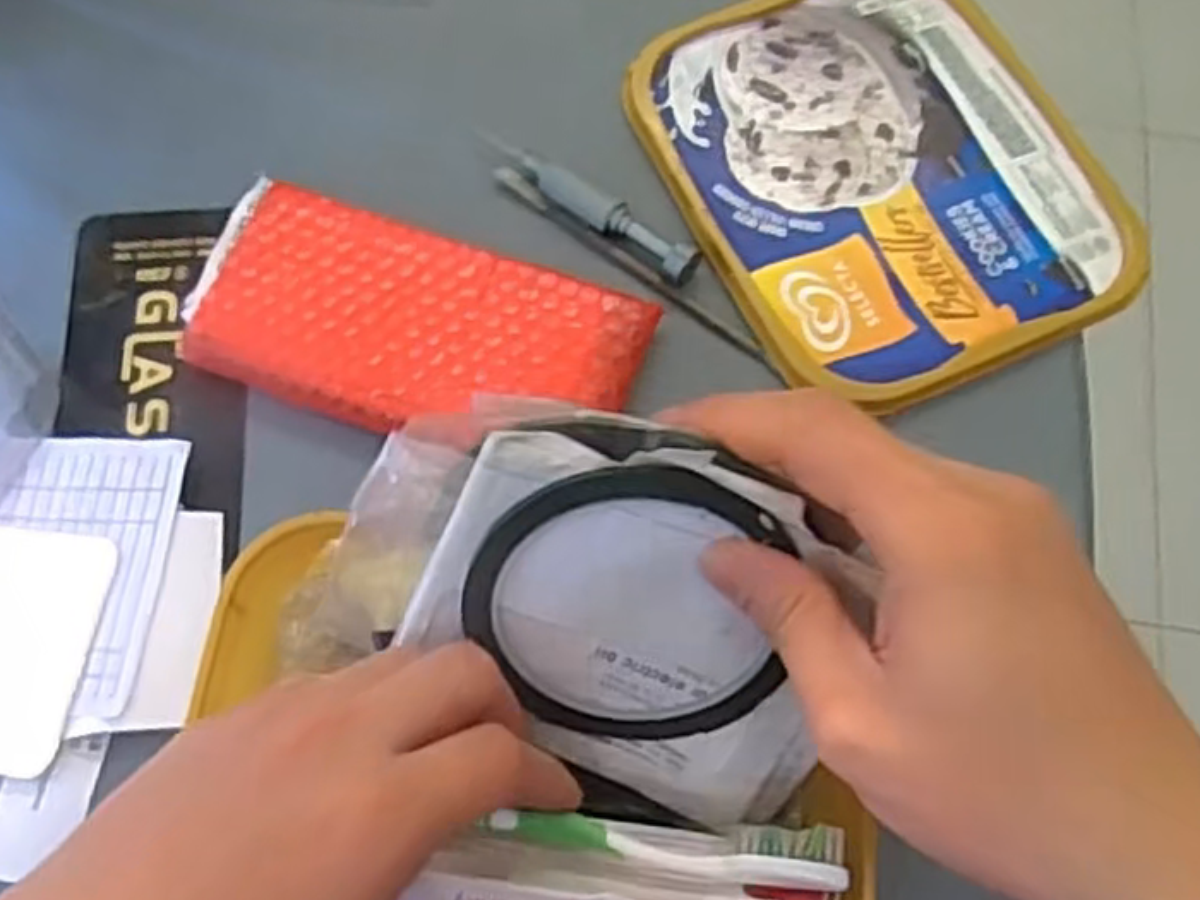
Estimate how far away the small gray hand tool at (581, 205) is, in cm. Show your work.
Opposite edges: (489, 141), (699, 263)
Actual span parallel to the image plane ≈ 10.0 cm
Span in pixels = sqrt((699 - 489)^2 + (263 - 141)^2) = 243 px
Focal length ≈ 1170 px
Depth = focal length * actual span / span in pixels = 1170 * 10.0 / 243 = 48.1 cm
